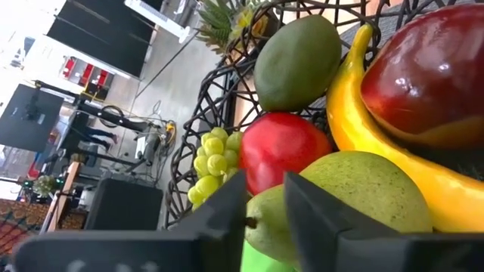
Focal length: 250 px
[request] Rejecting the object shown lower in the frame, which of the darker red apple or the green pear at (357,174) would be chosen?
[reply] the darker red apple
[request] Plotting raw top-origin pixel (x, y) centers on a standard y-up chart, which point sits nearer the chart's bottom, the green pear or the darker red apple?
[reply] the darker red apple
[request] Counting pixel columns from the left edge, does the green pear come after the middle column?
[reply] yes
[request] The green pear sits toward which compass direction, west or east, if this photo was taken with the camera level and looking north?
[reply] east
